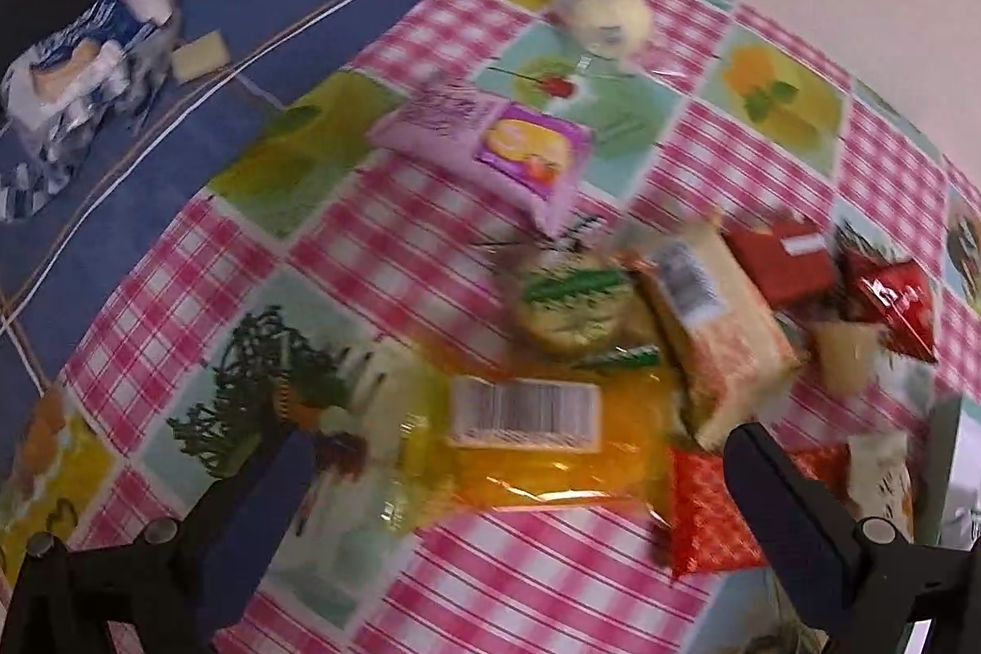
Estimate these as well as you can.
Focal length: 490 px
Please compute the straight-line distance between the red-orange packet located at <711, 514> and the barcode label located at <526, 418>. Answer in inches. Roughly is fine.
The distance is about 4 in.
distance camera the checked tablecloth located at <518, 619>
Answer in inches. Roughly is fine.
Its depth is about 7 in.
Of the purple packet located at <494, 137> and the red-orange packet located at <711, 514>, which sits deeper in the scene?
The purple packet is the farther one.
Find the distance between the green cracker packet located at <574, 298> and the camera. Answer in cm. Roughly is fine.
The green cracker packet located at <574, 298> sits about 21 cm away.
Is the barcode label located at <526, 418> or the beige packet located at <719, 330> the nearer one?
The nearer one is the barcode label.
